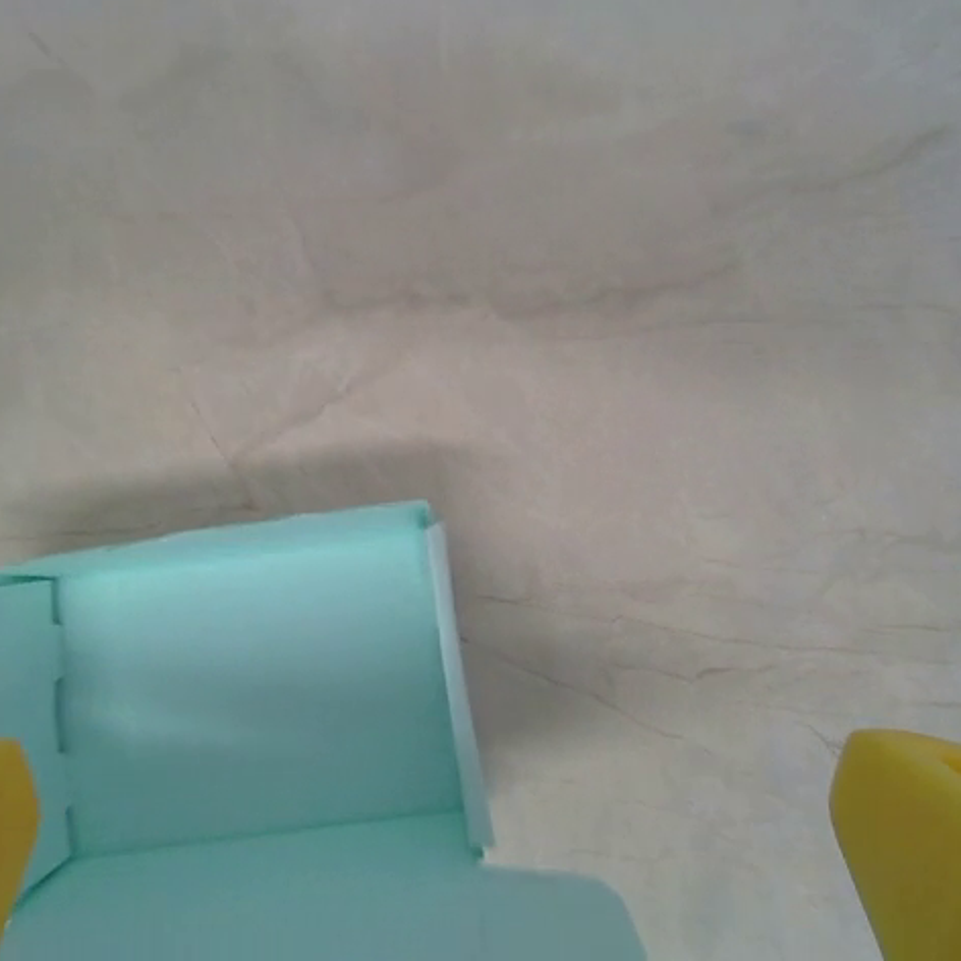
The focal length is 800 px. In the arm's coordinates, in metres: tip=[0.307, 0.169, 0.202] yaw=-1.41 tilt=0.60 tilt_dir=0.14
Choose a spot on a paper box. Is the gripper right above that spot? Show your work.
Paper box: at (247, 701)
Going straight down, the gripper lands at: (422, 650)
Gap right in the picture ≈ -0.062 m
Gap up in the picture ≈ -0.017 m
Picture right, in the arm's axes = (cos(yaw), sin(yaw)) = (cos(-1.41), sin(-1.41)) = (0.160, -0.987)
Picture up, in the arm's axes = (-sin(yaw), cos(yaw)) = (0.987, 0.160)
Move = gap right × picture right + gap up × picture up = -0.062 × (0.160, -0.987) + (-0.017) × (0.987, 0.160) = (-0.027, 0.058) m
Goal = tip + move = (0.307, 0.169) + (-0.027, 0.058) = (0.280, 0.227) m
Distance to move = √((-0.027)² + 0.058²) = 0.064 m
Lined up (within 0.02 m)? 0.064 ≥ 0.02, so no
